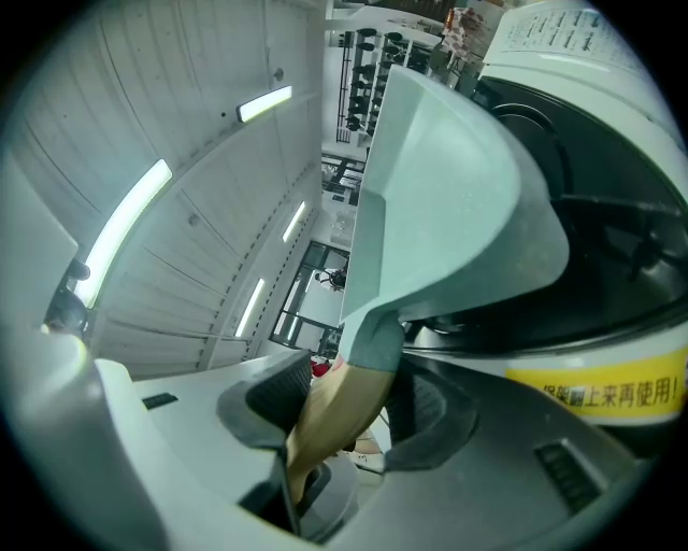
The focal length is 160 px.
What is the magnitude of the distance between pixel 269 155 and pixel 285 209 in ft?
3.69

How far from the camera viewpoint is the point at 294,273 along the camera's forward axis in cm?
410.9

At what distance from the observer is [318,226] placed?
429.9 centimetres

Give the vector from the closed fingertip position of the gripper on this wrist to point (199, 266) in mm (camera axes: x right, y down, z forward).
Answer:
(-1802, -145, 1529)

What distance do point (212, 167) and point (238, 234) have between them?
1.07m

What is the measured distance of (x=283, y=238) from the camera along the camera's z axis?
3164 mm

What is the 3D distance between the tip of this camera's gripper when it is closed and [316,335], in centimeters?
418.8

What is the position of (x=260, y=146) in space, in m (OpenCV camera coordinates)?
(-1.242, -1.892, 1.900)

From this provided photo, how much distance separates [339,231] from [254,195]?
234.4 cm

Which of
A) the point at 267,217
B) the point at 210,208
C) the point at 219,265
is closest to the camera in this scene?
the point at 210,208

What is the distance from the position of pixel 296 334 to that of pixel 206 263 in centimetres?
274.3

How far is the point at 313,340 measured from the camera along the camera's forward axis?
12.777ft

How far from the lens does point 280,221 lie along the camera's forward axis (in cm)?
308.3

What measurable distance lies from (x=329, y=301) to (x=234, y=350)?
2502mm

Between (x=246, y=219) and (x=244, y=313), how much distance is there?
1.55 metres

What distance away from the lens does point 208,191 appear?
1415 millimetres

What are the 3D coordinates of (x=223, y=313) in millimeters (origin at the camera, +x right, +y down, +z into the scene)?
(-1921, 636, 2195)

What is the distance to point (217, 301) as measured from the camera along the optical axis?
211.0 cm

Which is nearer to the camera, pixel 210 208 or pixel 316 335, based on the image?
pixel 210 208

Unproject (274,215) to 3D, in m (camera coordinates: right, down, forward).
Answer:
(-1.392, -1.163, 3.015)

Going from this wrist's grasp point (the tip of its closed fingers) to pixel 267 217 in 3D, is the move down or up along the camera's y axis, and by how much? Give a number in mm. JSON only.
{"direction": "up", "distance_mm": 1118}

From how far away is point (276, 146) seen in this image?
2.22m

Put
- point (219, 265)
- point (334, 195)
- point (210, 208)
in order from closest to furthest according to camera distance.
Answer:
point (210, 208), point (219, 265), point (334, 195)

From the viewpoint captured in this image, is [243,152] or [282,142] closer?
[243,152]

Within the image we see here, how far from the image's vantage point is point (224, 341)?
7.878 feet
